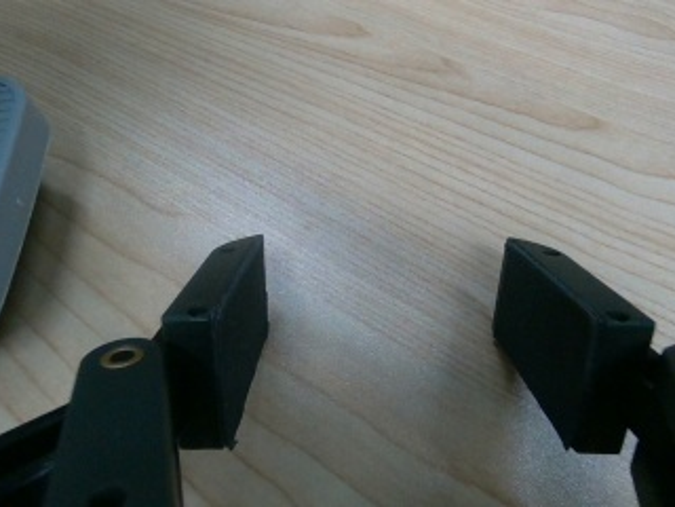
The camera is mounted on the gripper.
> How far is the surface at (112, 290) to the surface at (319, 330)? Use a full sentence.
The segment joining the surface at (112, 290) and the surface at (319, 330) has a length of 5.2 centimetres.
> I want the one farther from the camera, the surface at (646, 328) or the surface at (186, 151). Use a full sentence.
Ranking the surface at (646, 328) and the surface at (186, 151) by depth, the farther comes out as the surface at (186, 151).
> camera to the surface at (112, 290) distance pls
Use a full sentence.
Seen from the camera, the surface at (112, 290) lies at a depth of 11.3 centimetres.
